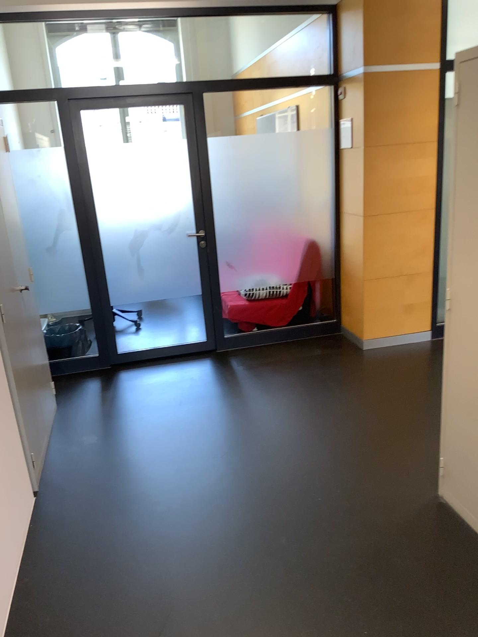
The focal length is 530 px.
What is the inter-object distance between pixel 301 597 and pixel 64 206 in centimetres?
315

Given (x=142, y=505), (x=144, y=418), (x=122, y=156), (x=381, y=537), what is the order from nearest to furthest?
1. (x=381, y=537)
2. (x=142, y=505)
3. (x=144, y=418)
4. (x=122, y=156)

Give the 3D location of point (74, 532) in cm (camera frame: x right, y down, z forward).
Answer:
(-74, 100, 239)

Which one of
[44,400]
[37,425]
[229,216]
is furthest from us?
[229,216]

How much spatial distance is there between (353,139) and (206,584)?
3.09 meters

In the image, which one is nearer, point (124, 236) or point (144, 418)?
point (144, 418)

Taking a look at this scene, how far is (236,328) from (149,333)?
76 centimetres

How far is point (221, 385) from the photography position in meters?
3.84

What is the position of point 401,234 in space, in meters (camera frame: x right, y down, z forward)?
(1.27, -0.61, 4.14)

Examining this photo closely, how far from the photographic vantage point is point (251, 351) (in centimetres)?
445

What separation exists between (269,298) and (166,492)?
230 centimetres

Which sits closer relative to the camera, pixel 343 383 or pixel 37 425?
pixel 37 425

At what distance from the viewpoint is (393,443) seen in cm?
294

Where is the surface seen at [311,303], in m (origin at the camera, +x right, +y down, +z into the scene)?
(0.66, -0.07, 4.73)

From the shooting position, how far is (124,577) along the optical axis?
2.12m

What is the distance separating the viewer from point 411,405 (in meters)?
3.37

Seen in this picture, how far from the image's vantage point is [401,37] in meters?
3.72

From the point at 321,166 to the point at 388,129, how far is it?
2.09 feet

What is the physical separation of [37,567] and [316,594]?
3.76ft

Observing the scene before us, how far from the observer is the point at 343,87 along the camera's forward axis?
404 centimetres

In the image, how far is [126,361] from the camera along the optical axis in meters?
4.35

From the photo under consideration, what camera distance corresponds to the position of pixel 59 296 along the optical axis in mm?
4160
